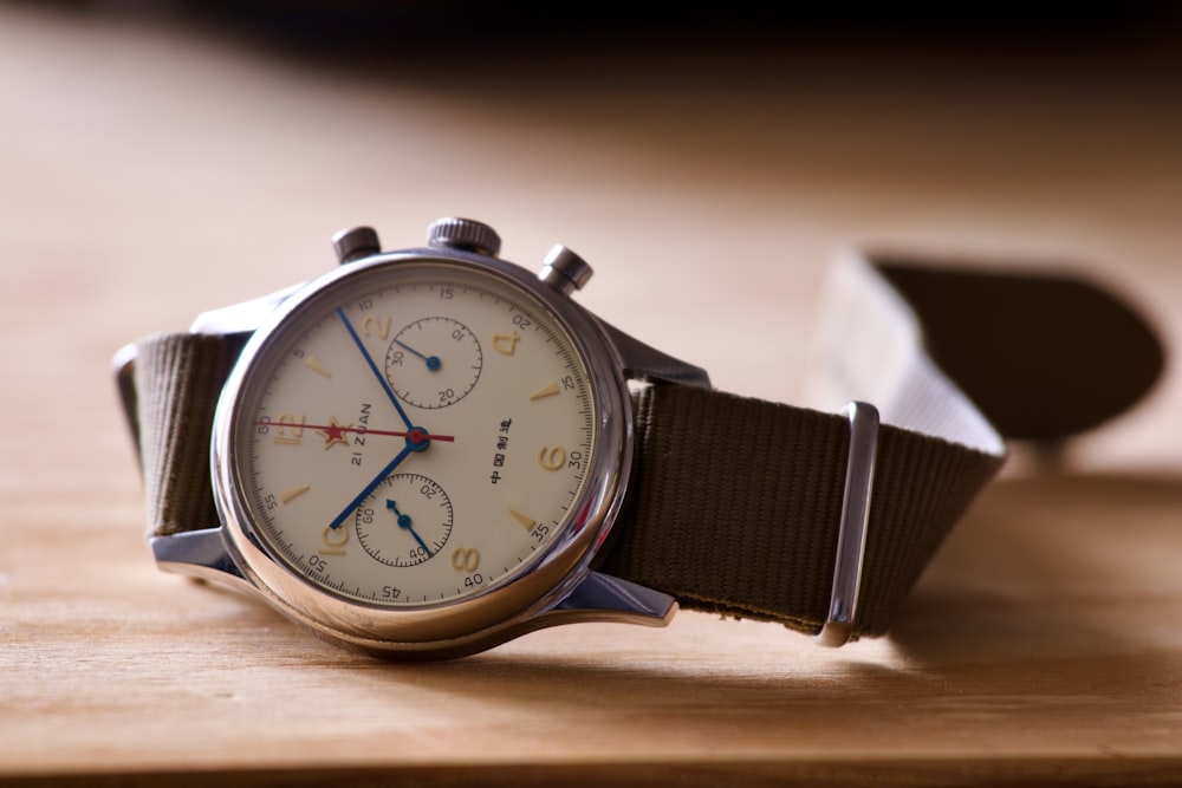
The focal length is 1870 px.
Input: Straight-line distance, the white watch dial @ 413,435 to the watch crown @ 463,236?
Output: I get 2.0 cm.
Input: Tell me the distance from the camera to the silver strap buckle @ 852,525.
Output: About 17.2 cm from the camera.
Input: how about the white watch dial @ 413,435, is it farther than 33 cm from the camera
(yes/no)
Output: no
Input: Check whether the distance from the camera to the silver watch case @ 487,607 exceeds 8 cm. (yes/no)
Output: yes
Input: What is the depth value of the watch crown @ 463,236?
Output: Roughly 17.6 cm from the viewpoint.
